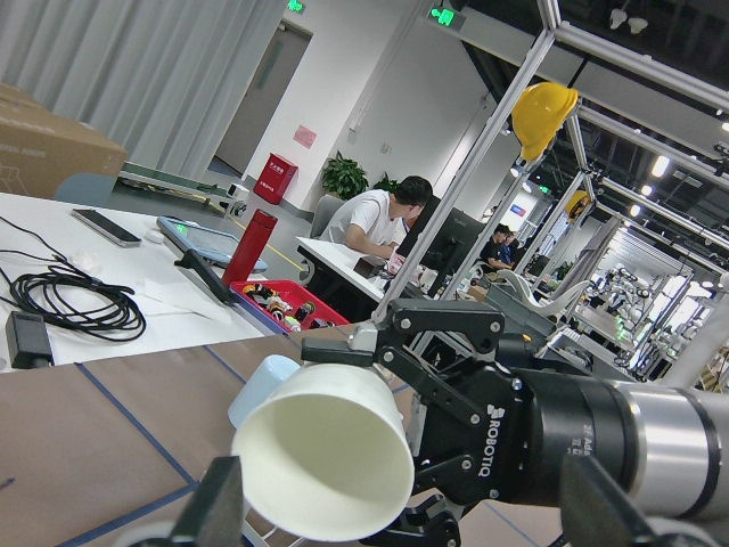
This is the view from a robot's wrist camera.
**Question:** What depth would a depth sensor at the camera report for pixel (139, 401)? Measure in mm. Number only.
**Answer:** 692

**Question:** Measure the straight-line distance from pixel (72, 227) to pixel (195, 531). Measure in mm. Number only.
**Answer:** 1304

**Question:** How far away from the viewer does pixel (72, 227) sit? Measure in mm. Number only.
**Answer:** 1227

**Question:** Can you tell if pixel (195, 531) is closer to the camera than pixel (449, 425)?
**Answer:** yes

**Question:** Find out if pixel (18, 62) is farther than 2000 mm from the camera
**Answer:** yes

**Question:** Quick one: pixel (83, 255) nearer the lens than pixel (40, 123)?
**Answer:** yes

